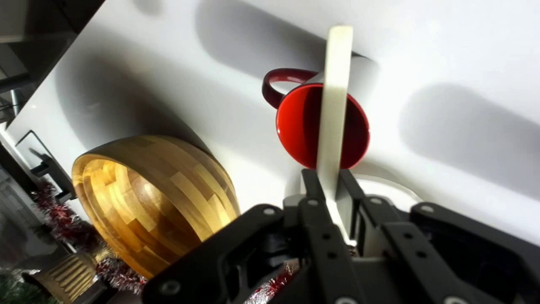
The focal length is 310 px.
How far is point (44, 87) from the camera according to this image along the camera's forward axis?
72.7 cm

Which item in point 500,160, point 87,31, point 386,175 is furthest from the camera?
point 87,31

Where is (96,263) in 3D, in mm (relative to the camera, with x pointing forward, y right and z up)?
(1026, -579, -365)

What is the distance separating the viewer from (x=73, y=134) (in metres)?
0.77

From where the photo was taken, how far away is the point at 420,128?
0.34 meters

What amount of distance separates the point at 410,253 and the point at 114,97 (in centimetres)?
63.3

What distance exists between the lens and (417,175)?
371 mm

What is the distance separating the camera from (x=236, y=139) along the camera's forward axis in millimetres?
491

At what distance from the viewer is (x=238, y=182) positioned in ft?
1.79

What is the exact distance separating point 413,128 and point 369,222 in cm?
26.2

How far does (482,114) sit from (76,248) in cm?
126.4

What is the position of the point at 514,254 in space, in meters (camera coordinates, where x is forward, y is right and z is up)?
(0.095, 0.074, -0.031)

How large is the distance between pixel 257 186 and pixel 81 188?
0.32 meters

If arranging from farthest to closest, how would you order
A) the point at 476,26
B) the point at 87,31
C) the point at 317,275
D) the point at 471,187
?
the point at 87,31
the point at 471,187
the point at 476,26
the point at 317,275

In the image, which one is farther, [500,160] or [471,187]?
[471,187]

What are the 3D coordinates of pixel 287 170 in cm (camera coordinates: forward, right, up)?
(47.1, 2.5, -2.6)

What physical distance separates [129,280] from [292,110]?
1.00 metres

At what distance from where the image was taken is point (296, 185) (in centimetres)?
47.7

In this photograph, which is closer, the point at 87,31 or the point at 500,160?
the point at 500,160

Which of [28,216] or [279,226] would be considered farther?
[28,216]

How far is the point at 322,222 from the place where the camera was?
10.9cm

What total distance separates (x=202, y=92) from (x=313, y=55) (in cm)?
19.7

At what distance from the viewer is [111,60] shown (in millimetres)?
553
